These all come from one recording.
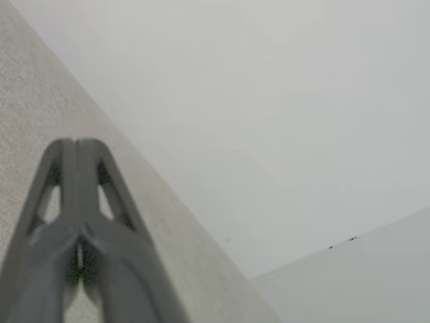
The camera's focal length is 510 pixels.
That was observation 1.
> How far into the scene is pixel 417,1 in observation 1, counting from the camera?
65.1 cm
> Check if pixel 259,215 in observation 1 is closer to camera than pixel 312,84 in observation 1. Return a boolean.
False
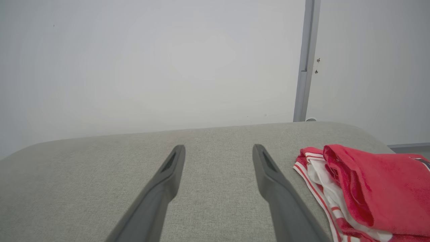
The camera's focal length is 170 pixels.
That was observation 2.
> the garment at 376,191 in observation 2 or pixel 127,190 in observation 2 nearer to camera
The garment at 376,191 in observation 2
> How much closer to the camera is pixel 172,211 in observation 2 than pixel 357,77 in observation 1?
47.5 cm
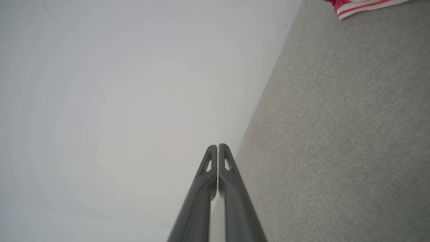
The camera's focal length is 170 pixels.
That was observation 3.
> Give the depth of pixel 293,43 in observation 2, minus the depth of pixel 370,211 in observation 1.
-37.0 cm
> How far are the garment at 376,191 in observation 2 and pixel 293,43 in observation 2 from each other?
46.8 cm
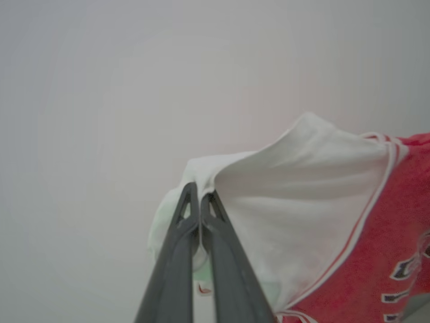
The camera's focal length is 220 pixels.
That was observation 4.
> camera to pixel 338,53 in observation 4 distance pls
40.2 cm
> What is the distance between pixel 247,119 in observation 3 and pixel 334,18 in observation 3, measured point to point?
46.4 cm
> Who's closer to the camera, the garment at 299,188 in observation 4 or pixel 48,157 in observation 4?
The garment at 299,188 in observation 4
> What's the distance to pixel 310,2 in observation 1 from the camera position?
63.6 cm
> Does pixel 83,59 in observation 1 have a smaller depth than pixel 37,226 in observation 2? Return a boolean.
False
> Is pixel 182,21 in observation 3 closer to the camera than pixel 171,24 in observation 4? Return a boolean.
False
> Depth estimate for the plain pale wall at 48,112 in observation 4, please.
31.6 cm
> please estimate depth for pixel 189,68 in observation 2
56.9 cm
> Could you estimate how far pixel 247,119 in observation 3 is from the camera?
66.0 cm
